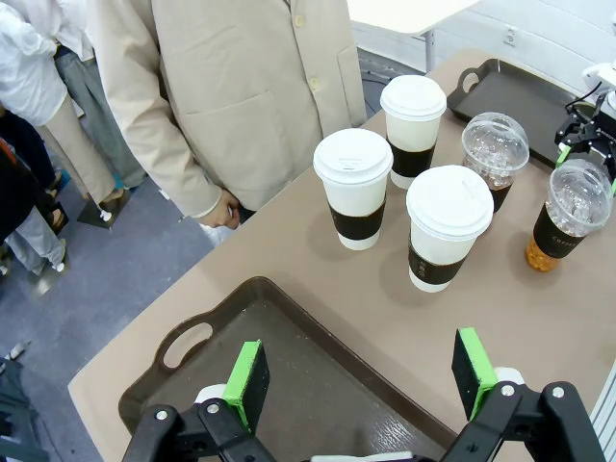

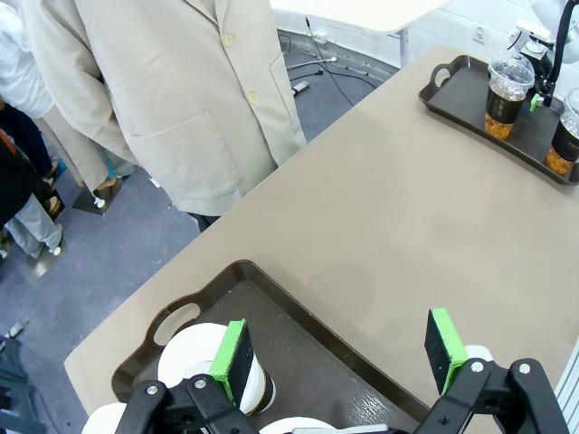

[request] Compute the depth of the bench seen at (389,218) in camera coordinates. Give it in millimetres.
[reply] 503 millimetres
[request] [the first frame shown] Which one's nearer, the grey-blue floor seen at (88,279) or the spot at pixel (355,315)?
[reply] the spot at pixel (355,315)
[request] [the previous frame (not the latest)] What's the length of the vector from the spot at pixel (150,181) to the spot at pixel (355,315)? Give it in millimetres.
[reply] 1948 millimetres
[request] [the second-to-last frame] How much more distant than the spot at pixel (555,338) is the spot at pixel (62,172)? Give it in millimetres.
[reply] 1890 millimetres
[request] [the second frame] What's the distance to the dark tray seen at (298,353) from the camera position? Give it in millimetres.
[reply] 408 millimetres
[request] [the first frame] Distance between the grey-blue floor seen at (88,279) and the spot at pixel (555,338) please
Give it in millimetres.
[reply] 2035 millimetres
